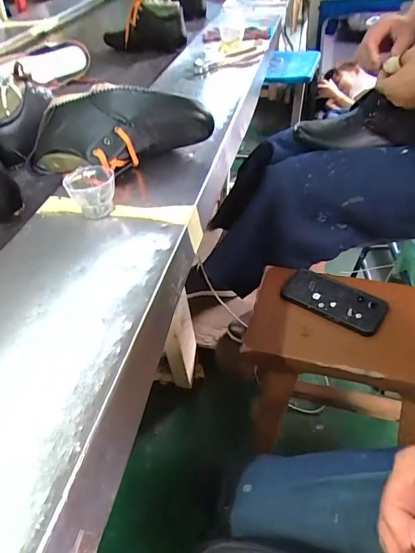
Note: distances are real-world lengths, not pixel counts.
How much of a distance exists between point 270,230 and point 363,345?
10.48 inches

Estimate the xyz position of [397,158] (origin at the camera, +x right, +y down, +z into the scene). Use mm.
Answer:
(303, -188, 629)

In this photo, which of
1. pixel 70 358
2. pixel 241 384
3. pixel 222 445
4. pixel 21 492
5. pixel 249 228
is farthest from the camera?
pixel 241 384

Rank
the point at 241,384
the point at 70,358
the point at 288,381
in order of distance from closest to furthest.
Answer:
the point at 70,358
the point at 288,381
the point at 241,384

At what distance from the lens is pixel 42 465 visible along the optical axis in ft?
0.981

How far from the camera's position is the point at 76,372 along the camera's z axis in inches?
13.83

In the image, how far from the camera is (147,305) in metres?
0.394

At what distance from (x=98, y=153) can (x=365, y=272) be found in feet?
2.451

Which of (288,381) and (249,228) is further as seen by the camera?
(249,228)

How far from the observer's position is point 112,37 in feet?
4.043

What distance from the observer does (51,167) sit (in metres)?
0.591

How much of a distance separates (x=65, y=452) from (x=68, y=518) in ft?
0.148

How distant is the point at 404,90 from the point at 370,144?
0.162m

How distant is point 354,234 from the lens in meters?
0.730

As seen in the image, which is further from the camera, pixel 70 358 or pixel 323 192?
pixel 323 192

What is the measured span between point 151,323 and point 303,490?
231 mm

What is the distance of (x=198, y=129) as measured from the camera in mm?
577

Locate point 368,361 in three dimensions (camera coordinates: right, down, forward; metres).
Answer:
(0.231, 0.122, 0.565)

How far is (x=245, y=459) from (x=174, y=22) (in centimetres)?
122.1

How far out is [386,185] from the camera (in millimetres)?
624

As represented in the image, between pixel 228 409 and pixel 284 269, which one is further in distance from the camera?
pixel 228 409

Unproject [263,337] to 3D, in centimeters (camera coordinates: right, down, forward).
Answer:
(8.8, 9.6, 62.4)

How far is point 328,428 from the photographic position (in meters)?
0.934
